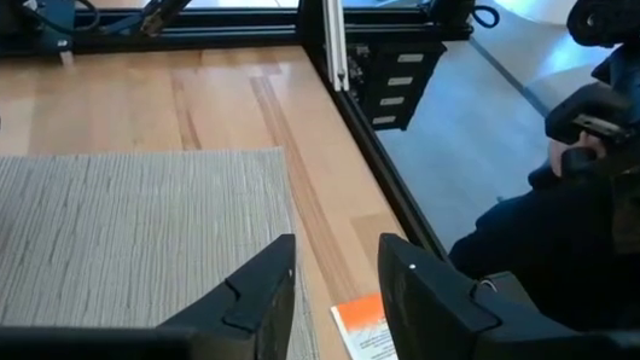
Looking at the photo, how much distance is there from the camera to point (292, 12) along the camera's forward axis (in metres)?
0.558

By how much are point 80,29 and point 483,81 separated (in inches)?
77.36

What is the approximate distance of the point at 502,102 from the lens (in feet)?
6.354

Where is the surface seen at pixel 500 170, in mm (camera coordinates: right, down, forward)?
(727, -36, 1604)

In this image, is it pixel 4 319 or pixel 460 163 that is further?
pixel 460 163

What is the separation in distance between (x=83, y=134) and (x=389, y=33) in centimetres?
43.3

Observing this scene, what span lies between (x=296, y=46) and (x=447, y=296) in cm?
53.1

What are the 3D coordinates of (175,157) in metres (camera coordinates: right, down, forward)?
(-0.145, -0.022, 0.387)

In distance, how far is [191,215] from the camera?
347 mm

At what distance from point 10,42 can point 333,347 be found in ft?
1.542

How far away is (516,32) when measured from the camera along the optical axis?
247.1 cm

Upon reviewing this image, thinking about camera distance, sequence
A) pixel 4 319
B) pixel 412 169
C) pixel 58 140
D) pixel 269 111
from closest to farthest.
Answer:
pixel 4 319 < pixel 58 140 < pixel 269 111 < pixel 412 169

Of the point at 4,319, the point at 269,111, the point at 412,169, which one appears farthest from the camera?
the point at 412,169

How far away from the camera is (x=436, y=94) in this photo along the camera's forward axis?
6.161 feet

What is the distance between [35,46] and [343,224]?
1.301 feet

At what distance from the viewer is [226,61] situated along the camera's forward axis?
0.505m

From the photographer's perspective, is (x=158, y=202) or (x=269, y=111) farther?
(x=269, y=111)

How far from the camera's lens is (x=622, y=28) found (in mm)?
295

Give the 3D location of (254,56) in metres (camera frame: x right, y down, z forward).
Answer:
(-0.089, -0.166, 0.522)

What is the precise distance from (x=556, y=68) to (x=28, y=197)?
257.1 cm

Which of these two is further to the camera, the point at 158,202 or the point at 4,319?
the point at 158,202

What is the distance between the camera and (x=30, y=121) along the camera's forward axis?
381 millimetres

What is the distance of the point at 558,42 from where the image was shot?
8.135 feet
